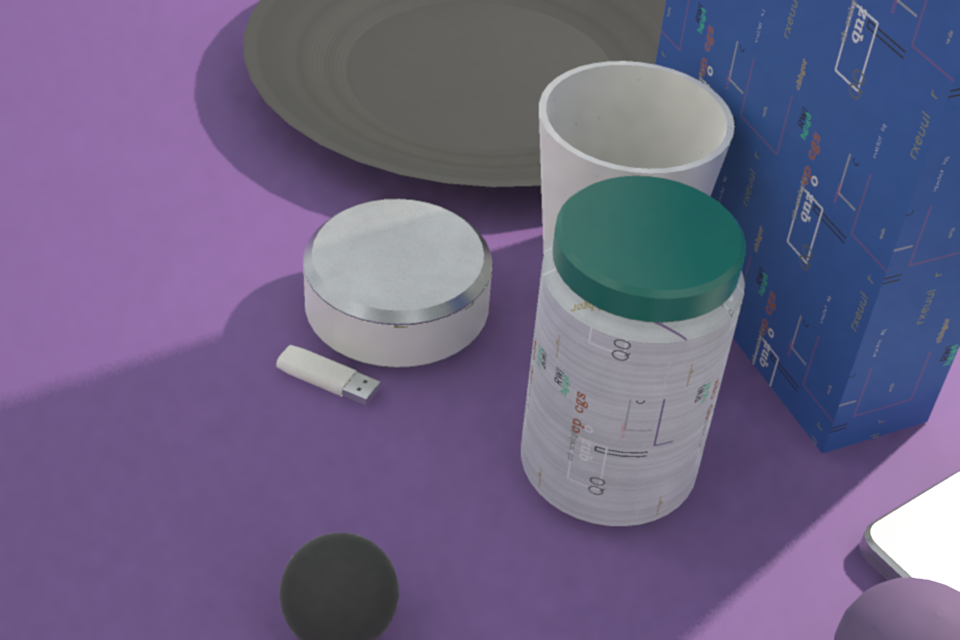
what is distance of the ball at x=339, y=589 to the camera
A. 45.5 cm
B. 17.4 cm
C. 28.2 cm
A
Checking: how far is the spot at pixel x=755, y=475 from my camera right now?
A. 55.6 cm
B. 96.2 cm
A
The USB stick at x=328, y=374 is how far from the ball at x=339, y=589?
A. 13.9 cm
B. 9.1 cm
C. 21.1 cm
A
How far away does the plate at x=435, y=75 sit from the point where this was shot?
A. 142.8 cm
B. 75.7 cm
B
